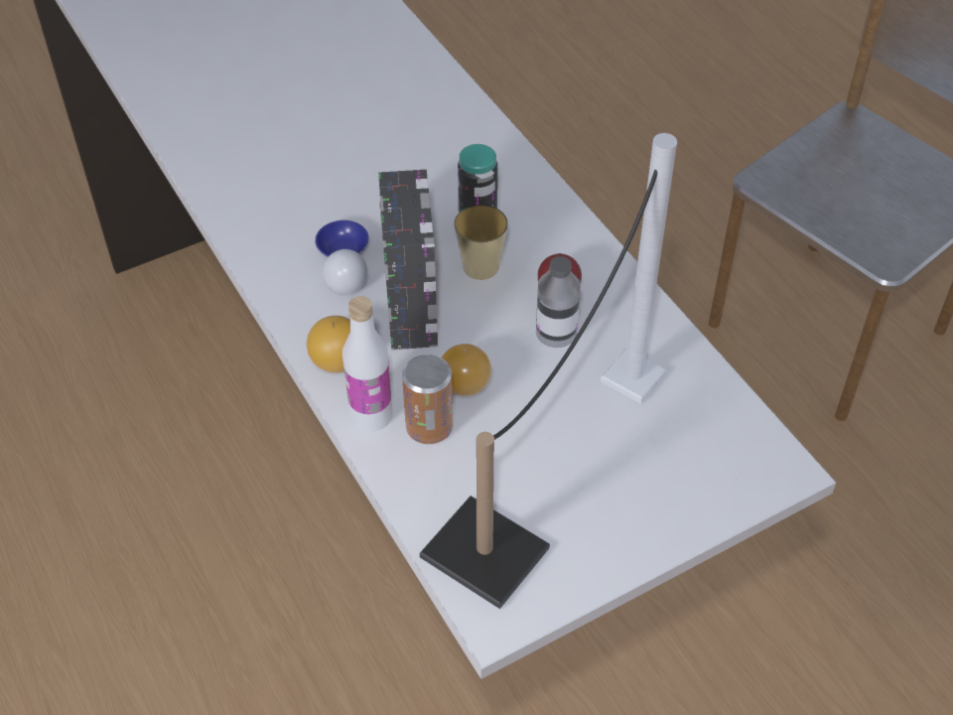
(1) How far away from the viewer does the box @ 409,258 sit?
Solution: 6.1 ft
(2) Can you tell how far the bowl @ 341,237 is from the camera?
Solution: 7.0 ft
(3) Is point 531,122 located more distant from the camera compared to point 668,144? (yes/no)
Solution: yes
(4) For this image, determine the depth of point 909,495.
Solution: 9.7 ft
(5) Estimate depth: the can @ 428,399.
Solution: 5.9 ft
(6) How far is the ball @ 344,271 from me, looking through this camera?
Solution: 6.6 ft
